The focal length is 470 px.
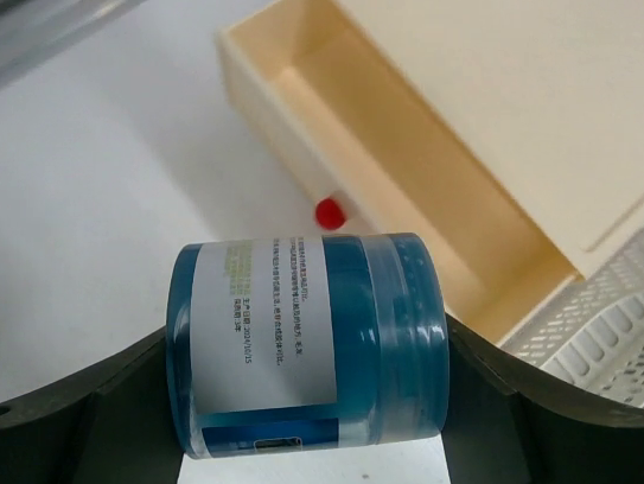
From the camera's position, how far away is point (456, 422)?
11.2 centimetres

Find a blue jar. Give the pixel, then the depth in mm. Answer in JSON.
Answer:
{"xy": [307, 339], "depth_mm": 110}

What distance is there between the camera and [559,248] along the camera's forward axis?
244 mm

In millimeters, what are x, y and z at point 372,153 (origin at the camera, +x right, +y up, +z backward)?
(35, 61, -325)

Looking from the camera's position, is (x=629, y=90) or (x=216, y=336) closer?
(x=216, y=336)

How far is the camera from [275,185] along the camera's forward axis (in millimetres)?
488

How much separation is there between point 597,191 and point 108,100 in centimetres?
45.8

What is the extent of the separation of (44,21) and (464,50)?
1.567ft

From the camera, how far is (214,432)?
0.11m

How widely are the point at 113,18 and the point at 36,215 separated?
0.23 m

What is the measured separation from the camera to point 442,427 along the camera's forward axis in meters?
0.12

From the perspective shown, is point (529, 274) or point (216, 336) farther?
point (529, 274)

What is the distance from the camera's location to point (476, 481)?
96mm

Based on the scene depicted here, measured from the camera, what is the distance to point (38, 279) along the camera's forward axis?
0.44 metres

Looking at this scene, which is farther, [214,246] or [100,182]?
[100,182]

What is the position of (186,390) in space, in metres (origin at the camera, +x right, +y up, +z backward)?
(-0.032, -0.035, -0.110)

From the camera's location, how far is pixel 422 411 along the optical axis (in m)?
0.11

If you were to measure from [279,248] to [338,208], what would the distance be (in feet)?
0.48
